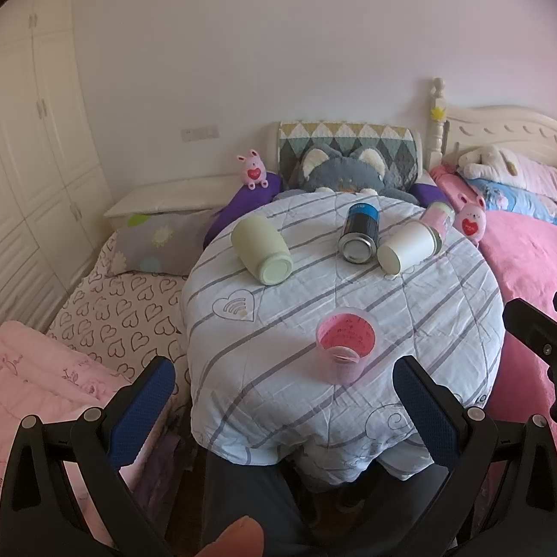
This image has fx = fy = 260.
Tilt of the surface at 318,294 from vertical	90 degrees
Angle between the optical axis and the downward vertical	48 degrees
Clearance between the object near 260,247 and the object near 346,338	13 cm
